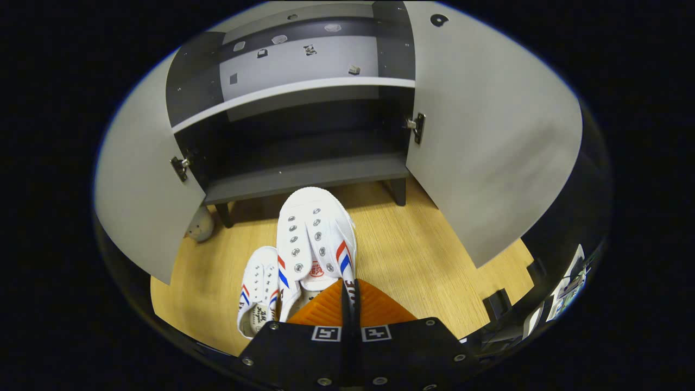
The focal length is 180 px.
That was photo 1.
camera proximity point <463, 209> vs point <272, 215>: point <463, 209>
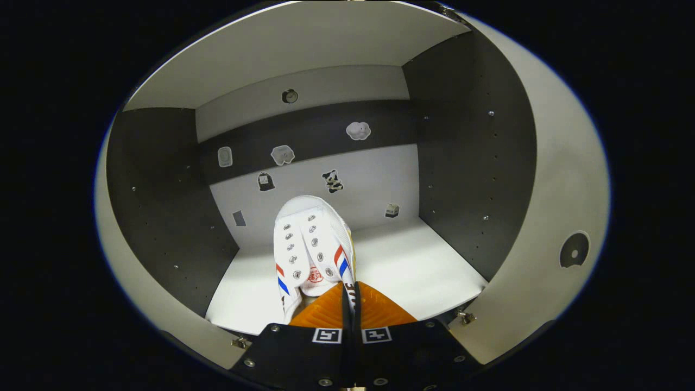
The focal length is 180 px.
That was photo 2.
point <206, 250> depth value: 9.8 inches
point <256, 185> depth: 14.5 inches
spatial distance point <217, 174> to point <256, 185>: 4.5 inches
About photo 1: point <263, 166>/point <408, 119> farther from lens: point <263, 166>
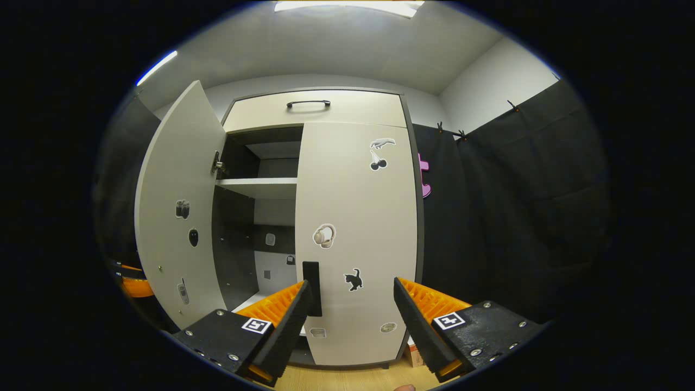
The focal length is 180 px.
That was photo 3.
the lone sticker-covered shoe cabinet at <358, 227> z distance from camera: 13.0 inches
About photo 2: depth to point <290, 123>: 12.8 inches
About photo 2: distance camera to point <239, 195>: 14.5 inches
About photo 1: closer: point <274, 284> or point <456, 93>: point <456, 93>
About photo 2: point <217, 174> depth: 13.1 inches
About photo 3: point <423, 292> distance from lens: 4.0 inches
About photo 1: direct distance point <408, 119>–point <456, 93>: 5.0 inches
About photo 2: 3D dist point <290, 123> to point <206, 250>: 14.1 inches
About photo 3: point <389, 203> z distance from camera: 13.5 inches
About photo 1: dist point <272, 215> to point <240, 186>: 5.1 inches
